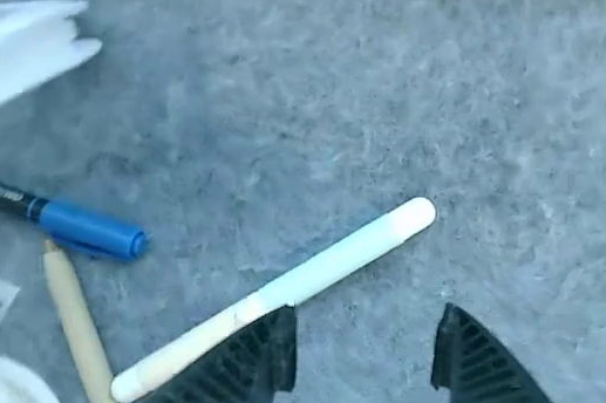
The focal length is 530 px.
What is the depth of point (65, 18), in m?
0.209
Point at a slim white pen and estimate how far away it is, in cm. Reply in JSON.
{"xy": [383, 234], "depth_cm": 19.2}
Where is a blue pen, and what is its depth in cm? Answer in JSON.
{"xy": [94, 234], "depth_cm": 20.6}
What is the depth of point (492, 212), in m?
0.194
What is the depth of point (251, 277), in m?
0.208
